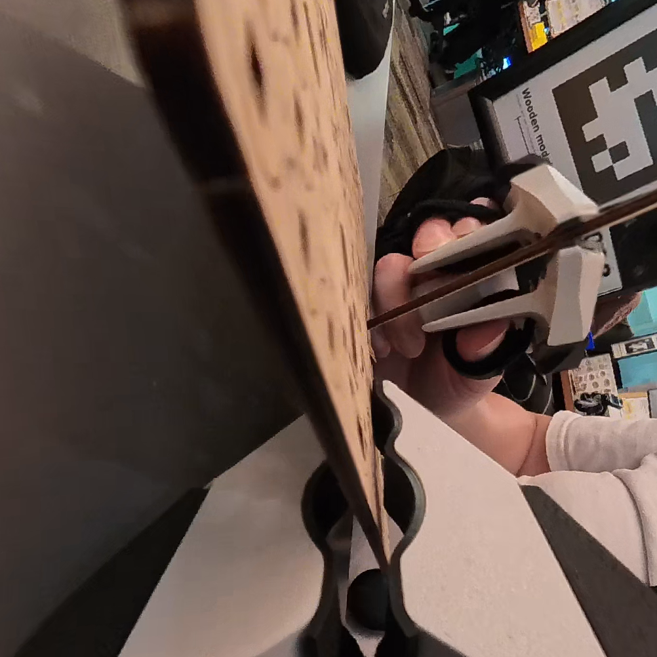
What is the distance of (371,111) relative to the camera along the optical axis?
1.051 ft

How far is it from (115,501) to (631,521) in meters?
0.300

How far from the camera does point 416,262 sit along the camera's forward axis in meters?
0.205

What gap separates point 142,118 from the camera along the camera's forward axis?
143mm

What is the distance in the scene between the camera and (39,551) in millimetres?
84

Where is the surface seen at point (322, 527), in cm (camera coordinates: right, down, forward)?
(-0.1, 3.9, 9.7)

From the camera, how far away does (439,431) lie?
0.351 ft

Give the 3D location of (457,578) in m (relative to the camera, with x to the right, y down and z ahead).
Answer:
(0.019, 0.037, 0.070)

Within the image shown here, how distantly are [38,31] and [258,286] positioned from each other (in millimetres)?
100

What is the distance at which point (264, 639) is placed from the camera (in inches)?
2.47

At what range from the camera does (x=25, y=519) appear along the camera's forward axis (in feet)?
0.275

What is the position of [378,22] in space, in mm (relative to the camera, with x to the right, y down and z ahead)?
(28, -146, 301)

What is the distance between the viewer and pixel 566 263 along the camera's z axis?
0.471 ft

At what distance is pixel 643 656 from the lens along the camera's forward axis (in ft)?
0.185
